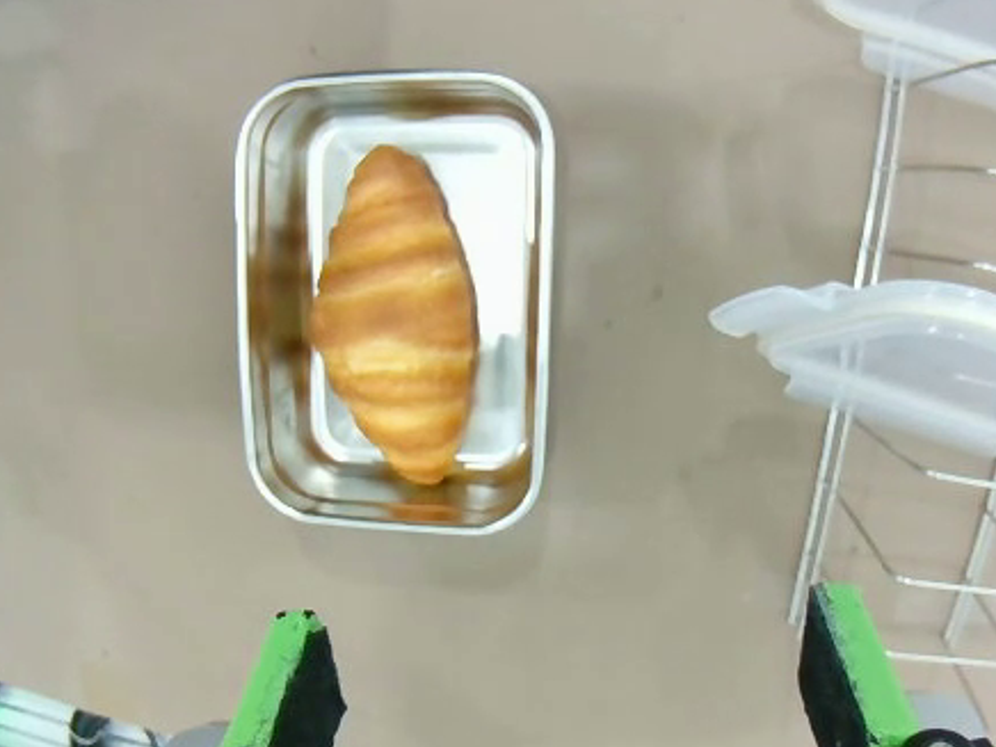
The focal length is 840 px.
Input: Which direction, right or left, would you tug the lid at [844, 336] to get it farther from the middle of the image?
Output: right
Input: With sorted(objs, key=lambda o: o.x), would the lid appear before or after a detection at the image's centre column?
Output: after
